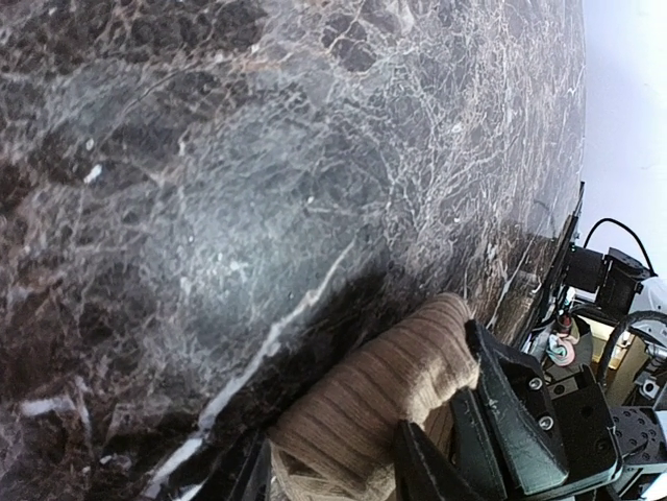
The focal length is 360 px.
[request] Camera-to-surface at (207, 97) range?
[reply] About 2.4 in.
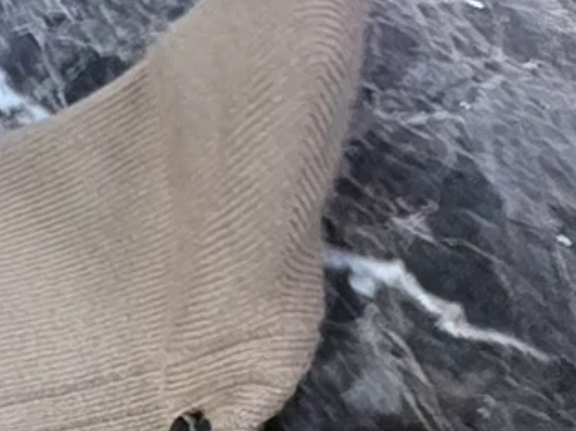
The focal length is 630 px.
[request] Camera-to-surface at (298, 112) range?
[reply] About 3.9 in.
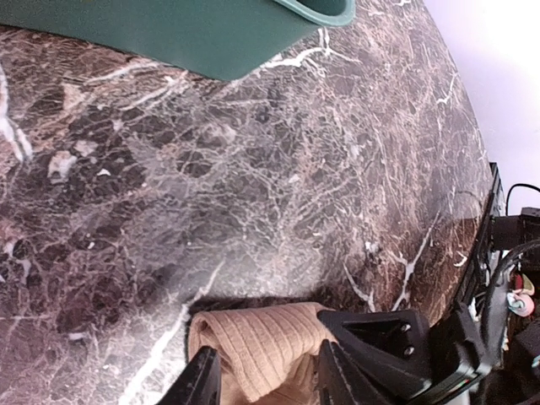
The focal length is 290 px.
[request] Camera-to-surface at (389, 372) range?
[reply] About 5.5 in.
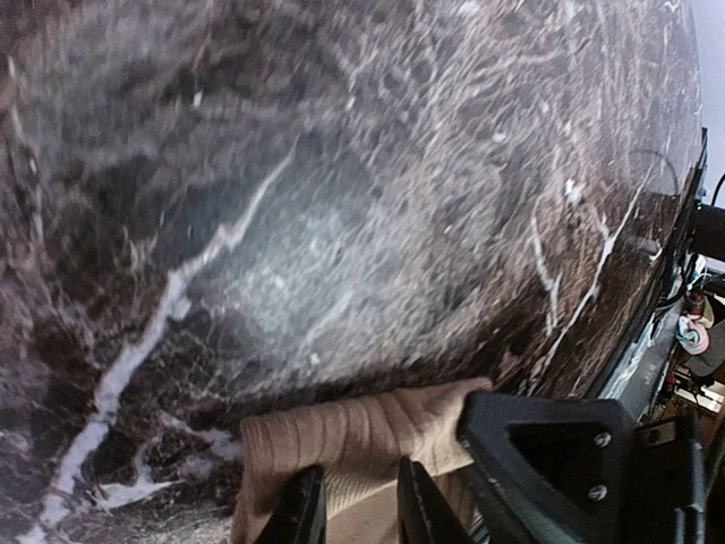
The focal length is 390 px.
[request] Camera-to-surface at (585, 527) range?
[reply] About 3.5 in.
